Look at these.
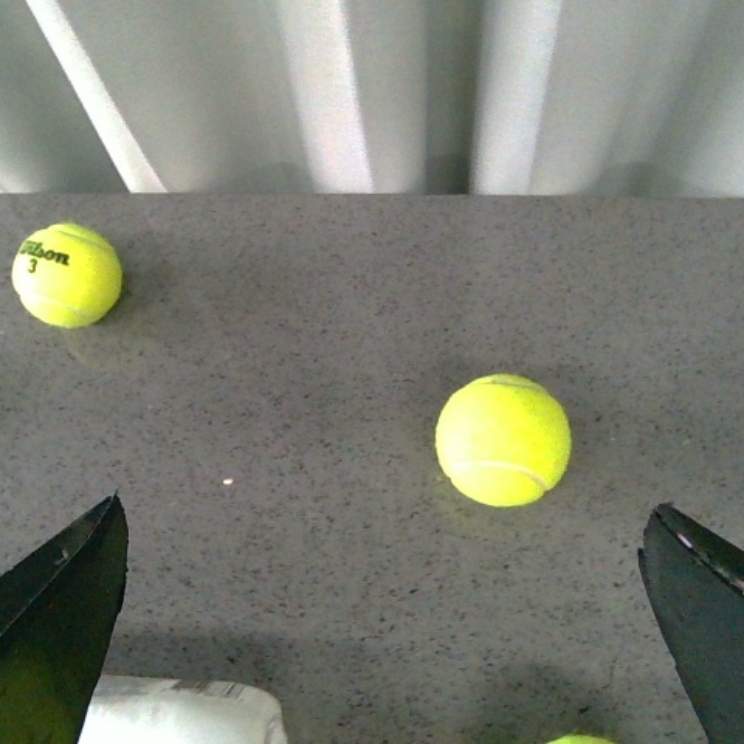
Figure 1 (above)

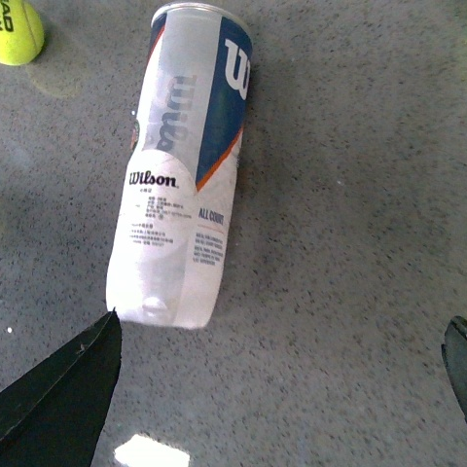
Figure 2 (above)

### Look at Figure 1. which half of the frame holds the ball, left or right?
right

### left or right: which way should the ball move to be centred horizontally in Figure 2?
right

